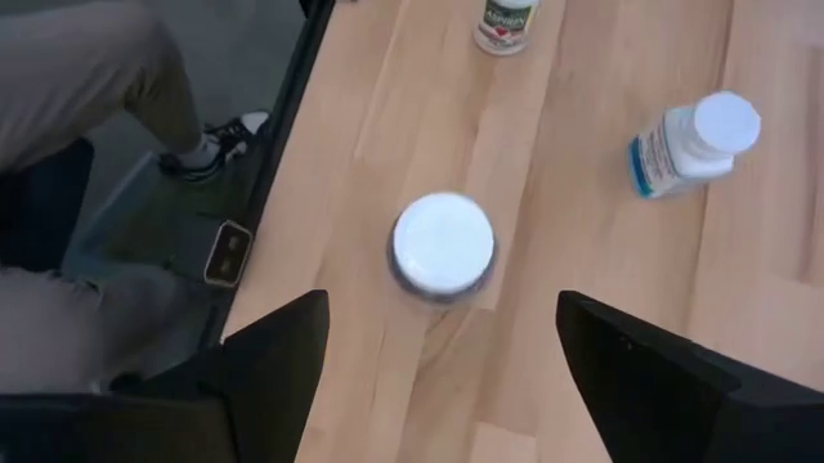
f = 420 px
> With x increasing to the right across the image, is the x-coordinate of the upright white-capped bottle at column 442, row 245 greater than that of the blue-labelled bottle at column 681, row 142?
No
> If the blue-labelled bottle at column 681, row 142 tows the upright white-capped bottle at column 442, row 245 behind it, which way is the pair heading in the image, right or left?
Right
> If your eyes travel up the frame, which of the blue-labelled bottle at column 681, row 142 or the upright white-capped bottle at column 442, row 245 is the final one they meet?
The blue-labelled bottle
